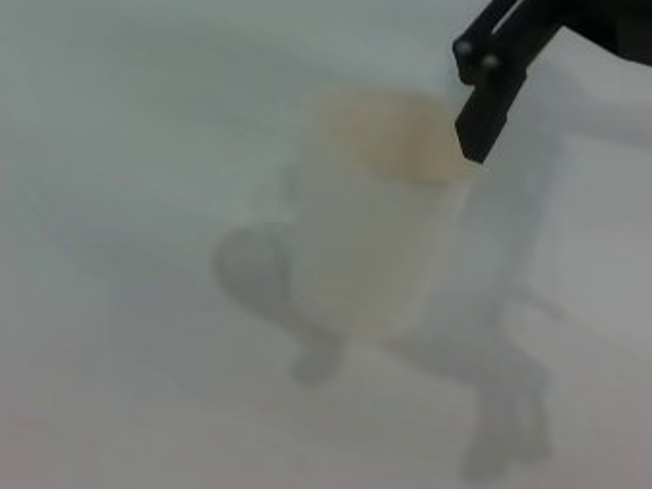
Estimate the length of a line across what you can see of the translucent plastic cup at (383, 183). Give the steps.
Real size ≈ 9.7 cm
Opposite edges: (349, 338), (403, 93)
Size in pixels = √((403 − 349)² + (338 − 93)²) = 251 px
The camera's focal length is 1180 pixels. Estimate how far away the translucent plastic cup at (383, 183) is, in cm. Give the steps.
Depth = focal length × real size ÷ size in pixels = 1180 × 9.7 ÷ 251 = 45.6 cm
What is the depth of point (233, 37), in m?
0.648
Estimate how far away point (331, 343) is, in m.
0.434
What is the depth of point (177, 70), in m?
0.605
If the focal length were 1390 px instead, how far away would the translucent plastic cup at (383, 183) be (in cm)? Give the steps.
Depth = focal length × real size ÷ size in pixels = 1390 × 9.7 ÷ 251 = 53.7 cm
